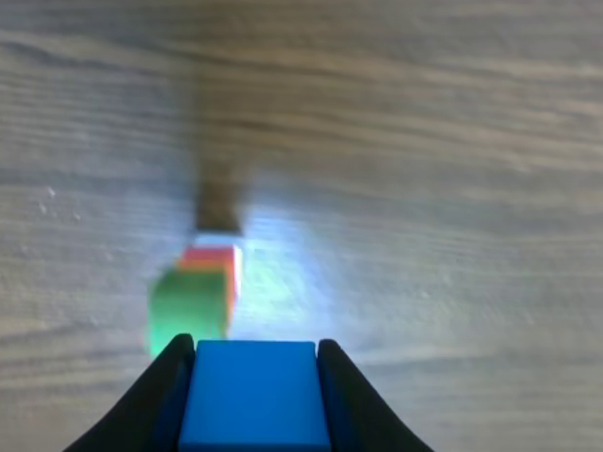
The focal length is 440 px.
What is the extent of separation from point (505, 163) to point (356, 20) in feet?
0.370

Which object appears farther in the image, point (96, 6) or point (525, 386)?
point (525, 386)

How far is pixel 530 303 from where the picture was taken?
274 mm

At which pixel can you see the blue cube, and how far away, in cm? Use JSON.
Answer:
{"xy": [255, 409], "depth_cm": 7.5}

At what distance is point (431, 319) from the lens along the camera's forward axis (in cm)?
27.1

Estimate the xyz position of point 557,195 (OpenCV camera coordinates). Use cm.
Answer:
(14.2, -1.7, 26.2)

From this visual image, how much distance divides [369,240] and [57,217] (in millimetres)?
180

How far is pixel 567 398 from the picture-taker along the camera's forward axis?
29.0 centimetres

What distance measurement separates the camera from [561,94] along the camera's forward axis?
25.1 cm

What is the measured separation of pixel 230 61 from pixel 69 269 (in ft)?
0.499

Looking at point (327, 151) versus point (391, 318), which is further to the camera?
point (391, 318)

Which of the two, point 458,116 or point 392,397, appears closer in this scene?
point 458,116

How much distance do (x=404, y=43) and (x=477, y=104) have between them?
5.1cm

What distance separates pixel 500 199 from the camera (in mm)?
259

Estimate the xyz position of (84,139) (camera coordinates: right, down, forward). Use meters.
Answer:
(-0.121, -0.048, 0.233)

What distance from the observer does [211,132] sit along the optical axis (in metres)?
0.238

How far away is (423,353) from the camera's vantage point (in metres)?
0.276

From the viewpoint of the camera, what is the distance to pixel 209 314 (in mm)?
162
